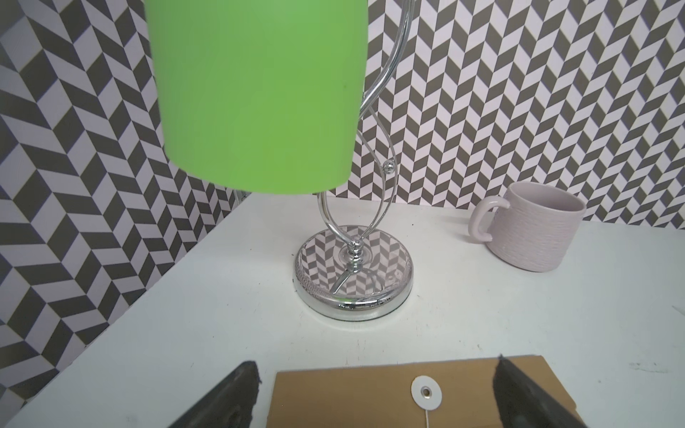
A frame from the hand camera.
width of the white disc at pixel column 426, row 393 (centimetres): 2.5
viewer distance to the pale mug at pixel column 538, row 214 (centimetres): 30.0
the brown paper at pixel column 358, row 397 observed depth (centimetres): 19.7
